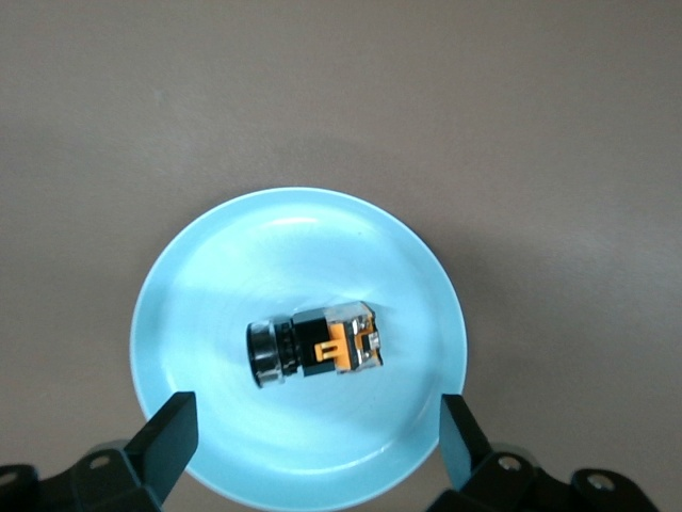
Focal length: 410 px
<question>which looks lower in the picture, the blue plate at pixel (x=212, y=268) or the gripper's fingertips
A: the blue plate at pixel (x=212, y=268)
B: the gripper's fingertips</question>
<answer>B</answer>
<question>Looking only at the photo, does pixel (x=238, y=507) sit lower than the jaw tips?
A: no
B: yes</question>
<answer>B</answer>
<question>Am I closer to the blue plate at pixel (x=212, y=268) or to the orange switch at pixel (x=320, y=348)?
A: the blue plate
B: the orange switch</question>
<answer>B</answer>
